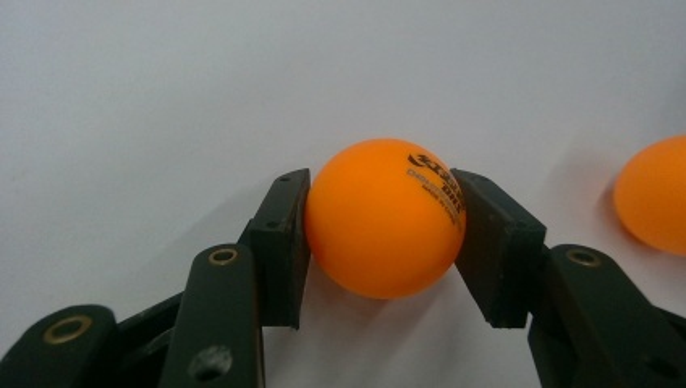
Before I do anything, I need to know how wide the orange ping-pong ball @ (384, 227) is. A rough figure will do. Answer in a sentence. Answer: The span of the orange ping-pong ball @ (384, 227) from edge to edge is 3 cm.
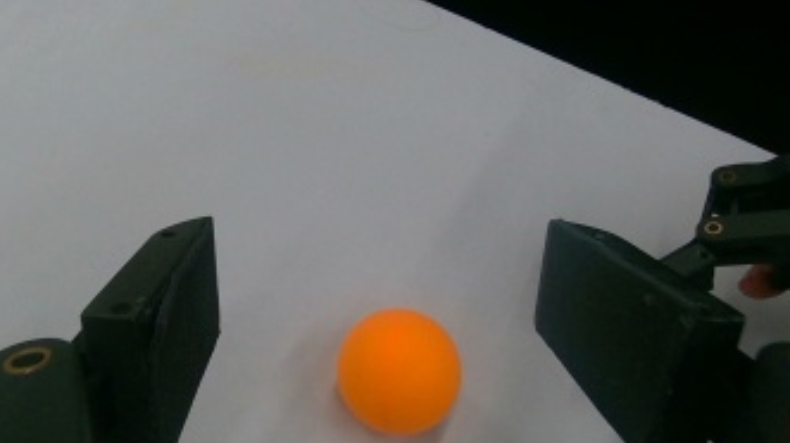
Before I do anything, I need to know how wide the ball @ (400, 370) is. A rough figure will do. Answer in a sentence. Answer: The span of the ball @ (400, 370) from edge to edge is 4 cm.
